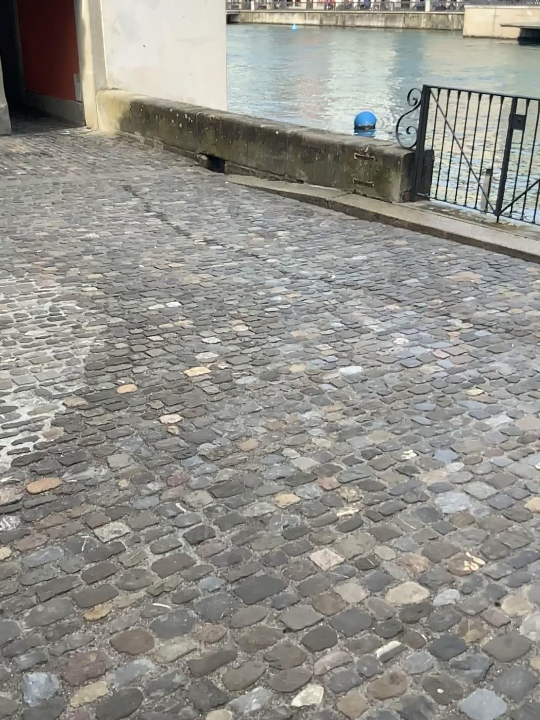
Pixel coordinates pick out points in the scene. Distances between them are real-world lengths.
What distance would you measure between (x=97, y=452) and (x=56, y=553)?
2.05 feet

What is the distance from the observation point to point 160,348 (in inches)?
159

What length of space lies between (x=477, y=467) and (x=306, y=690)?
52.0 inches

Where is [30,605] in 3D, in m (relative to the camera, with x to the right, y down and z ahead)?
(-0.68, 0.69, 2.22)

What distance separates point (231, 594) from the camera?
7.51 ft

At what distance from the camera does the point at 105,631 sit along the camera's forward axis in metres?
2.13

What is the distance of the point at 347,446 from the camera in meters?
3.14

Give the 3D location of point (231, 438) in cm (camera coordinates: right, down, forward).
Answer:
(-15, 32, 317)

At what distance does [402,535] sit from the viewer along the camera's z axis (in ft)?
8.47

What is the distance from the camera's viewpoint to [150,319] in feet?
14.6

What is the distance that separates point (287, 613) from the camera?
87.3 inches

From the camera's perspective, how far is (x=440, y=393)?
3628 mm

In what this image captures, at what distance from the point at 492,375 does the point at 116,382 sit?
1802mm

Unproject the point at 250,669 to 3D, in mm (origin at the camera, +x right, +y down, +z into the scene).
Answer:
(-50, 794, 2015)

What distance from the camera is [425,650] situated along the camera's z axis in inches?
82.1
